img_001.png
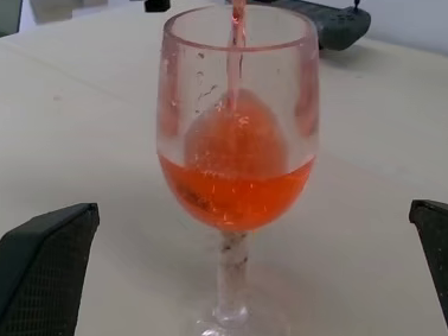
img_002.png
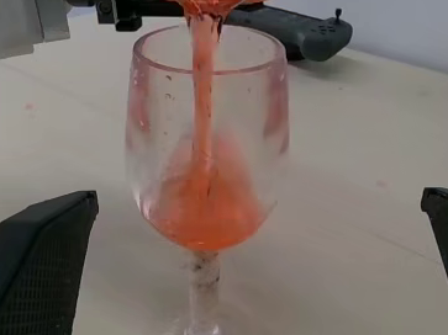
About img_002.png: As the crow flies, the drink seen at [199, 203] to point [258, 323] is 13 cm.
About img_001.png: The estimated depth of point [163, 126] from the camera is 19 cm.
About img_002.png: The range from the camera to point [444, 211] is 10 cm.
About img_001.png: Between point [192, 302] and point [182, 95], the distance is 15 cm.
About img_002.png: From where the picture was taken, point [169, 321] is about 29 cm away.
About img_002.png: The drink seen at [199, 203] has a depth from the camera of 19 cm.
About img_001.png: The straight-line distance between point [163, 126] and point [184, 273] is 14 cm.
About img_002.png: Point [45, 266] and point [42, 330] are 1 cm apart.
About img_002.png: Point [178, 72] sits 17 cm from the camera.
